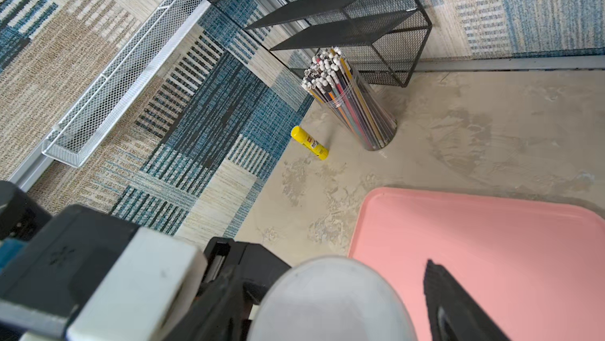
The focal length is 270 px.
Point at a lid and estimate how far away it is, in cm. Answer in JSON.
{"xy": [328, 317], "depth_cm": 8.6}
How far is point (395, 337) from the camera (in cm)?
8.5
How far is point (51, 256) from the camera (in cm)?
8.0
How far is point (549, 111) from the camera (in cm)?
36.7
